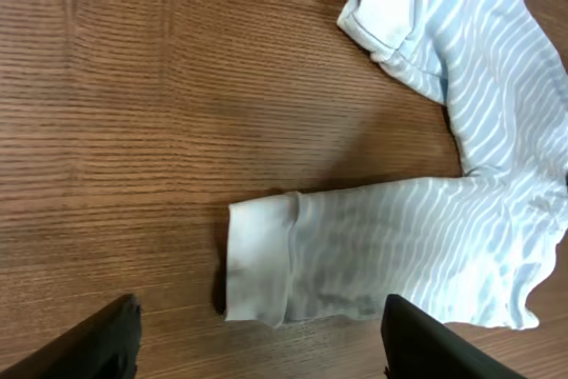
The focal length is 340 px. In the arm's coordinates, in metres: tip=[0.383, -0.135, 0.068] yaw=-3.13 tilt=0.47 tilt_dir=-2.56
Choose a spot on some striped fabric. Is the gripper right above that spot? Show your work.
Striped fabric: at (443, 241)
Where the gripper would land: (197, 226)
Gap right in the image ≈ 0.172 m
Gap up in the image ≈ -0.031 m
Image right, in the arm's axes = (cos(yaw), sin(yaw)) = (cos(-3.13), sin(-3.13)) = (-1.000, -0.012)
Image up, in the arm's axes = (-sin(yaw), cos(yaw)) = (0.012, -1.000)
Move = gap right × image right + gap up × image up = 0.172 × (-1.000, -0.012) + (-0.031) × (0.012, -1.000) = (-0.172, 0.029) m
New position = tip + move = (0.383, -0.135) + (-0.172, 0.029) = (0.211, -0.106) m
Distance to move = √((-0.172)² + 0.029²) = 0.174 m
Lined up (within 0.02 m)? 0.174 ≥ 0.02, so no
